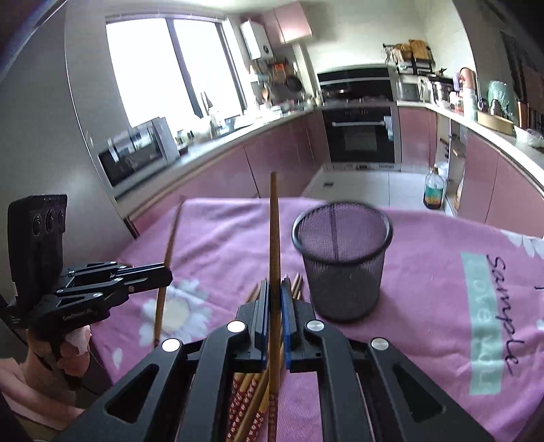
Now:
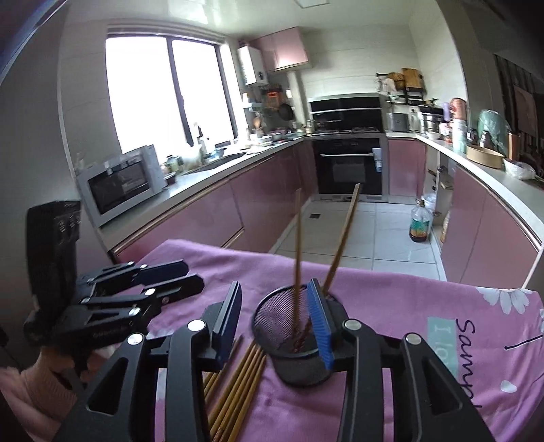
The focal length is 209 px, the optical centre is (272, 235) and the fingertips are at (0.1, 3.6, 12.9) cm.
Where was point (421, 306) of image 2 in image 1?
[453, 242]
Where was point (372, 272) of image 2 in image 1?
[402, 211]
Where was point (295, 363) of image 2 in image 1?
[339, 272]
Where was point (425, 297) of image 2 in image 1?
[456, 234]
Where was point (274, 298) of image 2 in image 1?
[312, 216]
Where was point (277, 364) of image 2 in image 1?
[319, 279]
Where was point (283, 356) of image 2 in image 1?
[327, 261]
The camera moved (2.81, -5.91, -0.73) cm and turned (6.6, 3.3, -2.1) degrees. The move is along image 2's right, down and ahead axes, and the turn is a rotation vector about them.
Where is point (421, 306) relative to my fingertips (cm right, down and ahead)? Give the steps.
Same point in image 1: (453, 242)
Lens distortion: too large to triangulate
Depth ~ 23.4 cm
Right of the camera ~ 21.7 cm
Down from the camera ~ 10.3 cm
From the fingertips = (right, down, depth) - fingertips = (21.7, 10.3, 23.4) - (0.1, 3.6, 12.9) = (21.6, 6.7, 10.5) cm
Between the fingers? no
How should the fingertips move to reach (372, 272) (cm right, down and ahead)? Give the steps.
Same point in image 1: (402, 211)
Lens distortion: too large to triangulate
Depth ~ 30.7 cm
Right of the camera ~ 16.2 cm
Down from the camera ~ 6.1 cm
From the fingertips = (right, down, depth) - fingertips = (16.2, 6.1, 30.7) - (0.1, 3.6, 12.9) = (16.1, 2.5, 17.8) cm
Between the fingers? no
